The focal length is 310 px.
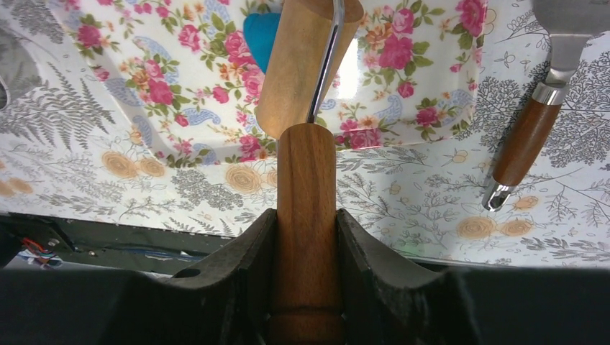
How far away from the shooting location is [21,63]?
0.27m

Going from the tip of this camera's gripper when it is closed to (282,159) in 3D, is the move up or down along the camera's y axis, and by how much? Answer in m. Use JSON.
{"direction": "up", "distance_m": 0.026}

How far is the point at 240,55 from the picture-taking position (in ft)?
0.80

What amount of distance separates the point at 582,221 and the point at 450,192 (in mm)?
138

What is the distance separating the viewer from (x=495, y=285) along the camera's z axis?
1.27 inches

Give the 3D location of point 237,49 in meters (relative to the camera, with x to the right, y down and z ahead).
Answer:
(-0.055, -0.098, 0.241)

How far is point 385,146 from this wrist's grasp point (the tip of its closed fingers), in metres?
0.14

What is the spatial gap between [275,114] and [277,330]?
0.437ft

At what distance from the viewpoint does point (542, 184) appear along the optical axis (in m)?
0.29

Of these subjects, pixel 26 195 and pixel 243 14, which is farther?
pixel 26 195

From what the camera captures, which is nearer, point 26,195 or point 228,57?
point 228,57

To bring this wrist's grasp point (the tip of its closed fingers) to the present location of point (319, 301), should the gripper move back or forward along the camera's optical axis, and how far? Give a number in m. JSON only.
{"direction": "back", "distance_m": 0.045}

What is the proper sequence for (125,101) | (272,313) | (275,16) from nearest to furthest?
(272,313), (275,16), (125,101)

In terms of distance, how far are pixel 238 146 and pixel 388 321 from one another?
0.890 feet

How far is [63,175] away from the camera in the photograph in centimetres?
38.1

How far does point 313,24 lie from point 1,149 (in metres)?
0.43

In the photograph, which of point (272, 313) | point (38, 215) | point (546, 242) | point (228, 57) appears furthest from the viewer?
point (38, 215)

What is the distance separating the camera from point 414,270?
0.07 metres

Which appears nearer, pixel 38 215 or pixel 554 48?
pixel 554 48

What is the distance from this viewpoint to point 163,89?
10.88 inches

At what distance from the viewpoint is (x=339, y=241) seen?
11.4 centimetres

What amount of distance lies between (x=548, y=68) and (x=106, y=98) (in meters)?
0.37

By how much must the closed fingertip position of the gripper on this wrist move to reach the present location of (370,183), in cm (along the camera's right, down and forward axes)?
(6.4, -1.1, 17.0)

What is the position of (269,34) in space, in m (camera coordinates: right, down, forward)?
(-0.026, -0.095, 0.207)

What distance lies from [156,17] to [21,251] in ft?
1.86

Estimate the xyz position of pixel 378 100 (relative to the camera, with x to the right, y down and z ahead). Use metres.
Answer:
(0.058, -0.062, 0.256)

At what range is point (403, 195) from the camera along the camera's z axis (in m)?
0.32
